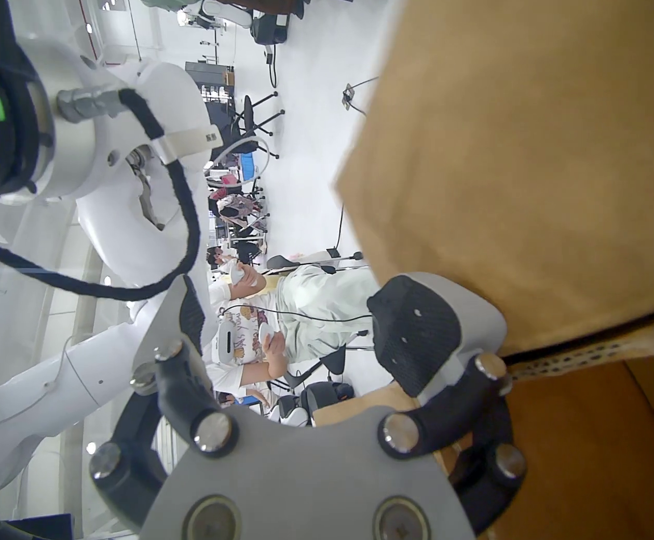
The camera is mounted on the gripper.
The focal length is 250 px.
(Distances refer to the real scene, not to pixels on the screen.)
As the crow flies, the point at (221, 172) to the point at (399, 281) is 4.53 m.
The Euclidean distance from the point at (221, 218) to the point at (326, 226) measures 2.48 m.
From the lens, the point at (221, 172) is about 3.93 m away.
